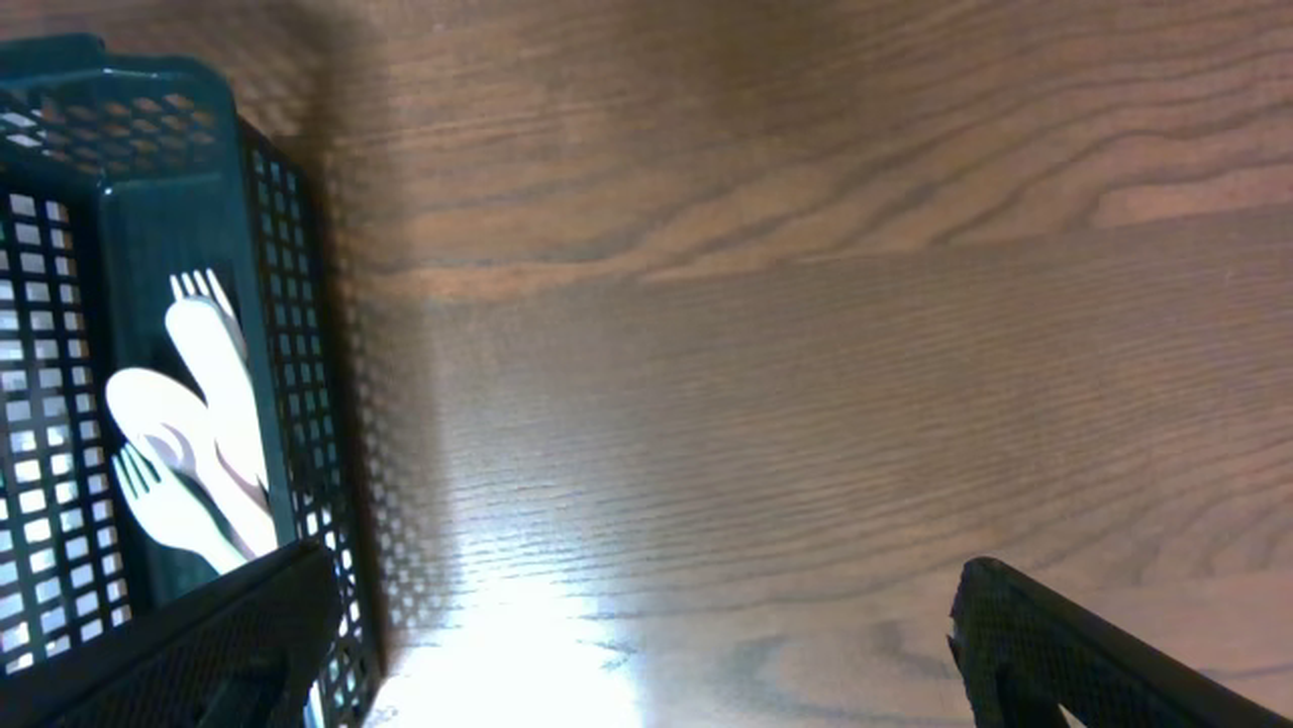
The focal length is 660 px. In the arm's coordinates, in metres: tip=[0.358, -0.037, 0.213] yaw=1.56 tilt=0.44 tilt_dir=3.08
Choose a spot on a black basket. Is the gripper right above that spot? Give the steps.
Black basket: at (150, 191)
Spot straight below the gripper: (631, 436)
Gap right in the picture ≈ -0.229 m
Gap up in the picture ≈ 0.115 m
Picture right, in the arm's axes = (cos(yaw), sin(yaw)) = (cos(1.56), sin(1.56)) = (0.011, 1.000)
Picture up, in the arm's axes = (-sin(yaw), cos(yaw)) = (-1.000, 0.011)
Move = gap right × picture right + gap up × picture up = -0.229 × (0.011, 1.000) + 0.115 × (-1.000, 0.011) = (-0.118, -0.228) m
Target = tip + move = (0.358, -0.037) + (-0.118, -0.228) = (0.240, -0.265) m
Length of the move = √((-0.118)² + (-0.228)²) = 0.257 m
Lined up (within 0.02 m)? 0.257 ≥ 0.02, so no
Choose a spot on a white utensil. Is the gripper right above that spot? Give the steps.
White utensil: at (172, 516)
Spot straight below the gripper: (631, 436)
Gap right in the picture ≈ -0.203 m
Gap up in the picture ≈ -0.034 m
Picture right, in the arm's axes = (cos(yaw), sin(yaw)) = (cos(1.56), sin(1.56)) = (0.011, 1.000)
Picture up, in the arm's axes = (-sin(yaw), cos(yaw)) = (-1.000, 0.011)
Move = gap right × picture right + gap up × picture up = -0.203 × (0.011, 1.000) + (-0.034) × (-1.000, 0.011) = (0.032, -0.203) m
Target = tip + move = (0.358, -0.037) + (0.032, -0.203) = (0.390, -0.240) m
Length of the move = √(0.032² + (-0.203)²) = 0.206 m
Lined up (within 0.02 m)? 0.206 ≥ 0.02, so no
